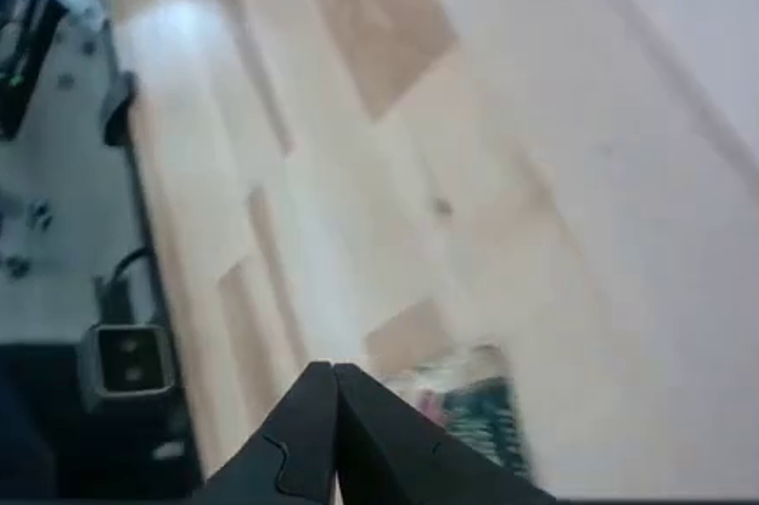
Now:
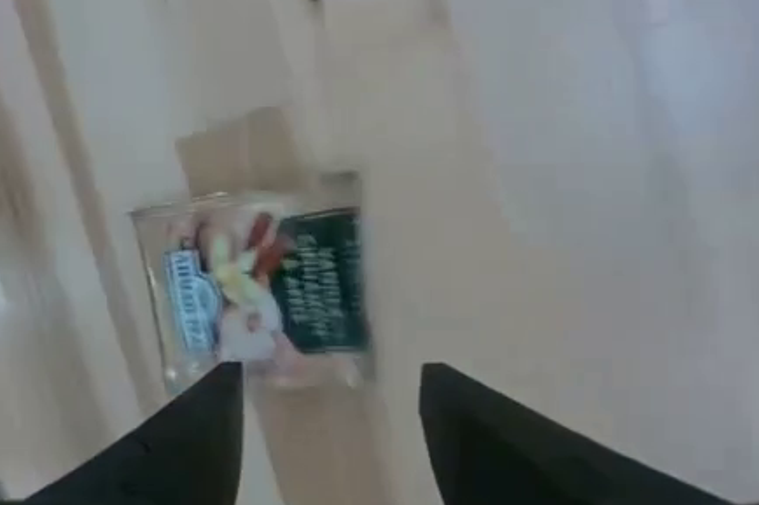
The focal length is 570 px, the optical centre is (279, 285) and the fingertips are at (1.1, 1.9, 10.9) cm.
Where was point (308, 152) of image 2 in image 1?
[457, 331]
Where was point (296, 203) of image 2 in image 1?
[453, 377]
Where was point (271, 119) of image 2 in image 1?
[426, 308]
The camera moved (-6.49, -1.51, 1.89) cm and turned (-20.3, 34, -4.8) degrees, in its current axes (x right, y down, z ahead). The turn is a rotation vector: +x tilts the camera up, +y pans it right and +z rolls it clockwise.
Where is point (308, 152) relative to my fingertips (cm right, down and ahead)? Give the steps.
Same point in image 1: (457, 331)
Lens distortion: small
Without the rotation = (457, 331) rotated by (20.3, -34, 4.8) degrees = (110, 119)
Disparity in x = 110 - 308 = -198 px
Pixels from centre = 110 - 279 = -169 px
Depth = (focal length * move right - pixels from centre * move ahead) / disparity = (570 * (-6.49) - (-169) * 1.89) / (-198) = (-3699.3 - (-319.41)) / (-198) = -3379.89 / (-198) = 17.1 cm
Right of the camera = (x - centre x) * depth / focal length = (308 - 279) * 17.1 / 570 = 0.9 cm
Down from the camera = (y - centre y) * depth / focal length = (152 - 285) * 17.1 / 570 = -4.0 cm
Offset = (right, down, depth) - fingertips = (0.9, -4.0, 17.1) - (1.1, 1.9, 10.9) = (-0.2, -5.9, 6.2) cm
Between the fingers? no
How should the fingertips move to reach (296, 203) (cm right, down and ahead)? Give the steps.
Same point in image 1: (453, 377)
Lens distortion: small
Without the rotation = (453, 377) rotated by (20.3, -34, 4.8) degrees = (102, 166)
Disparity in x = 102 - 296 = -194 px
Pixels from centre = 102 - 279 = -177 px
Depth = (focal length * move right - pixels from centre * move ahead) / disparity = (570 * (-6.49) - (-177) * 1.89) / (-194) = (-3699.3 - (-334.53)) / (-194) = -3364.77 / (-194) = 17.3 cm
Right of the camera = (x - centre x) * depth / focal length = (296 - 279) * 17.3 / 570 = 0.5 cm
Down from the camera = (y - centre y) * depth / focal length = (203 - 285) * 17.3 / 570 = -2.5 cm
Offset = (right, down, depth) - fingertips = (0.5, -2.5, 17.3) - (1.1, 1.9, 10.9) = (-0.6, -4.4, 6.4) cm
Between the fingers? no
